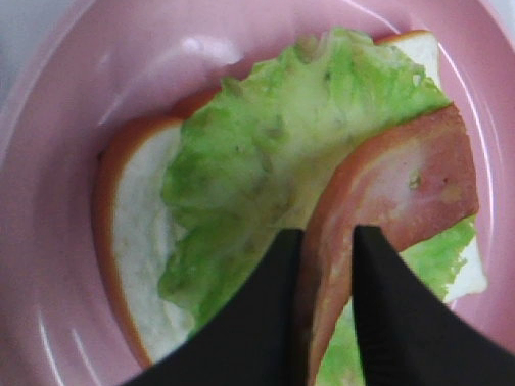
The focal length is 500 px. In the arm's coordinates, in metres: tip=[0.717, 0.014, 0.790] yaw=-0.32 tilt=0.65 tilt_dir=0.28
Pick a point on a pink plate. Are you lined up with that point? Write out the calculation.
Pink plate: at (207, 0)
Where the gripper would land if lowered straight down: (235, 225)
Error right in the image ≈ -0.011 m
Error up in the image ≈ 0.072 m
Image right, in the arm's axes = (cos(yaw), sin(yaw)) = (cos(-0.32), sin(-0.32)) = (0.949, -0.315)
Image up, in the arm's axes = (-sin(yaw), cos(yaw)) = (0.315, 0.949)
Move = error right · image right + error up · image up = -0.011 · (0.949, -0.315) + 0.072 · (0.315, 0.949) = (0.012, 0.072) m
Target = tip + move = (0.717, 0.014) + (0.012, 0.072) = (0.729, 0.086) m
Distance to move = √(0.012² + 0.072²) = 0.073 m
Lined up (within 0.02 m)? 0.073 ≥ 0.02, so no
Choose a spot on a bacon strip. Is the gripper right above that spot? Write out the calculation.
Bacon strip: at (407, 183)
Where the gripper would land if lowered straight down: (235, 225)
Error right in the image ≈ 0.043 m
Error up in the image ≈ 0.015 m
Image right, in the arm's axes = (cos(yaw), sin(yaw)) = (cos(-0.32), sin(-0.32)) = (0.949, -0.315)
Image up, in the arm's axes = (-sin(yaw), cos(yaw)) = (0.315, 0.949)
Move = error right · image right + error up · image up = 0.043 · (0.949, -0.315) + 0.015 · (0.315, 0.949) = (0.046, 0.001) m
Target = tip + move = (0.717, 0.014) + (0.046, 0.001) = (0.763, 0.015) m
Distance to move = √(0.046² + 0.001²) = 0.046 m
Lined up (within 0.02 m)? 0.046 ≥ 0.02, so no
